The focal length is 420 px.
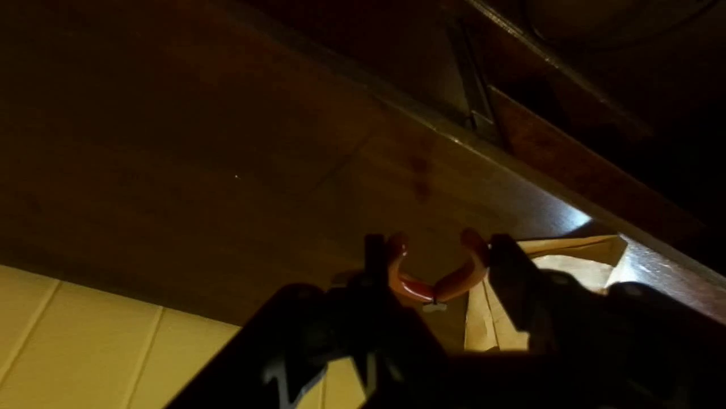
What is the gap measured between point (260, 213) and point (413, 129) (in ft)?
0.376

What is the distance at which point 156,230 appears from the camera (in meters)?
0.281

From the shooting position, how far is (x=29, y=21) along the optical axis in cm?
17.4

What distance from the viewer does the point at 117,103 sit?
0.670 feet

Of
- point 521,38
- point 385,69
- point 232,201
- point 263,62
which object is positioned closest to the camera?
point 263,62

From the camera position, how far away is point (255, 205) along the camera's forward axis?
0.260 meters

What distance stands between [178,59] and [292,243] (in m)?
0.143

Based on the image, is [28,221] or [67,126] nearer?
[67,126]

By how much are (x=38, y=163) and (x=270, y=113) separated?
0.142 m

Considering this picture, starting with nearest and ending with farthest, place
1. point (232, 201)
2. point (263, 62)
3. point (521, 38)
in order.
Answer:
point (263, 62), point (232, 201), point (521, 38)

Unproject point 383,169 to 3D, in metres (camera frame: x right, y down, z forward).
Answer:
(0.010, -0.021, 0.236)

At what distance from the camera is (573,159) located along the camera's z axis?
0.377 meters

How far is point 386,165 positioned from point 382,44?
0.068 meters

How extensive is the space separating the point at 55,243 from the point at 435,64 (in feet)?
0.943

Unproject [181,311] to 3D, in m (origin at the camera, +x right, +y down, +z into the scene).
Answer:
(-0.162, 0.092, 0.367)

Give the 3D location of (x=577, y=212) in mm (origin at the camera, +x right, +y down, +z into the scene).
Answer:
(134, 4, 262)

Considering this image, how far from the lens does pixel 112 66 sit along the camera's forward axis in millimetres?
189

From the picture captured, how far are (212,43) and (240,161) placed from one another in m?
0.070

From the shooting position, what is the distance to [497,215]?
264 mm

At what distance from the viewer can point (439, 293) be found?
7.83 inches

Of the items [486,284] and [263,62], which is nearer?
[263,62]

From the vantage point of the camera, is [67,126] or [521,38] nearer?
[67,126]

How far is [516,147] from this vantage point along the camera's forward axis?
36.7 centimetres
